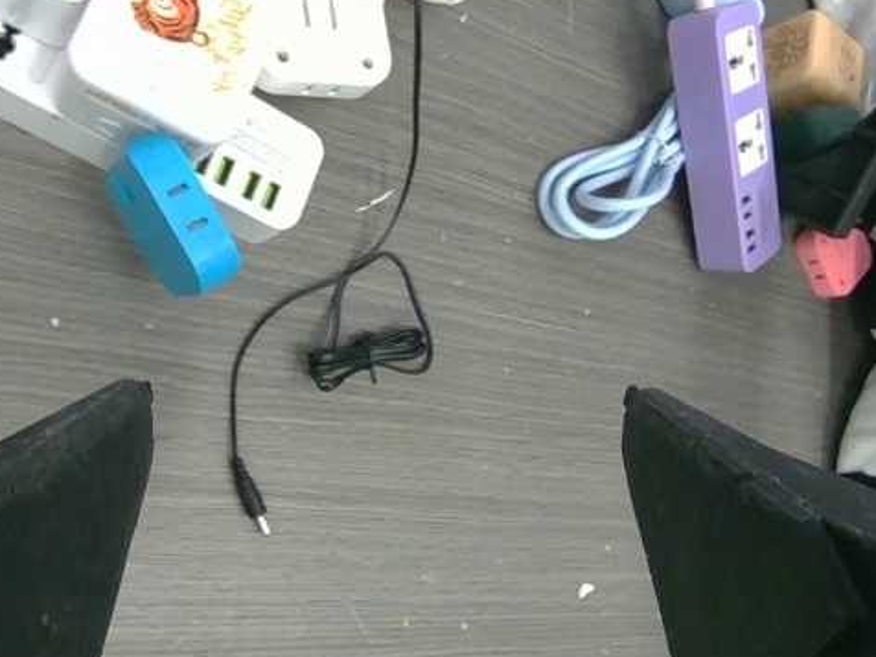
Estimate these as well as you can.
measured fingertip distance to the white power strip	163 millimeters
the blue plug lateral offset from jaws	72 millimeters to the left
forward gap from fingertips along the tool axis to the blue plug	108 millimeters
